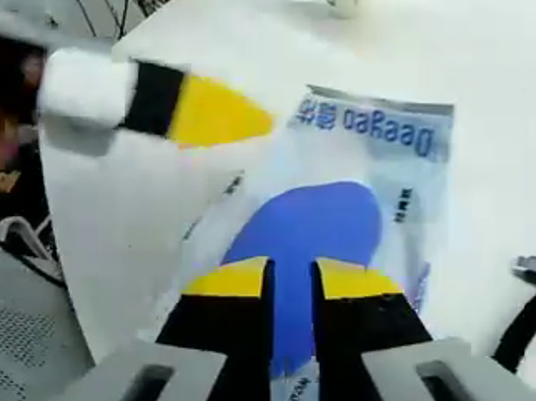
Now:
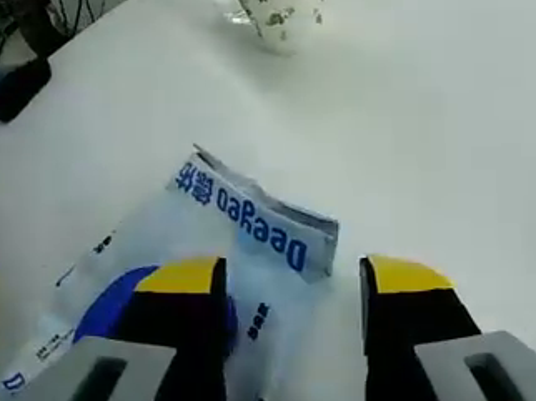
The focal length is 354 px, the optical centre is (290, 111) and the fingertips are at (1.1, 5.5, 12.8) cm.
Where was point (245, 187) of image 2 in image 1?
[369, 101]
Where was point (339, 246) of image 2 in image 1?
[455, 125]
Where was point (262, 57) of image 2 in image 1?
[333, 22]
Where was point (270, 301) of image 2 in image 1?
[411, 185]
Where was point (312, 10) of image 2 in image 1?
out of view
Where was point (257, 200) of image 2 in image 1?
[384, 108]
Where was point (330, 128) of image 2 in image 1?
[411, 64]
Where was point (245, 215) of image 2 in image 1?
[375, 123]
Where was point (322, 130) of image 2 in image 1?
[405, 65]
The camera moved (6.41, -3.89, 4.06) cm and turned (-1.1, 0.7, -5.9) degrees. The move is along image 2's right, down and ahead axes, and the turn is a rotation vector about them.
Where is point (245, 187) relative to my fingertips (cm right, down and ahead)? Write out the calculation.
Match in image 1: (369, 101)
Lens distortion: small
Corrected for the turn = (369, 101) rotated by (1.1, -0.7, 5.9) degrees = (365, 102)
Disparity in x = 365 − 245 = 120 px
Pixels from centre = 365 − 290 = 75 px
Depth = (focal length × move right − pixels from centre × move ahead) / disparity = (354 × 6.41 − 75 × 4.06) / 120 = (2269.14 − 304.5) / 120 = 1964.64 / 120 = 16.4 cm
Right of the camera = (x − centre x) × depth / focal length = (245 − 290) × 16.4 / 354 = -2.1 cm
Down from the camera = (y − centre y) × depth / focal length = (187 − 111) × 16.4 / 354 = 3.5 cm
From the fingertips = (right, down, depth) − fingertips = (-2.1, 3.5, 16.4) − (1.1, 5.5, 12.8) = (-3.2, -2.0, 3.6) cm
Between the fingers? no
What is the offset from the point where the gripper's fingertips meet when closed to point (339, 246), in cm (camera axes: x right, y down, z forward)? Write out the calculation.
Match in image 1: (455, 125)
Lens distortion: too large to triangulate
Depth by eye ≈ 15.0 cm
Right of the camera ≈ 2.2 cm
Down from the camera ≈ 6.1 cm
From the fingertips = (right, down, depth) − fingertips = (2.2, 6.1, 15.0) − (1.1, 5.5, 12.8) = (1.1, 0.6, 2.2) cm
Between the fingers? no
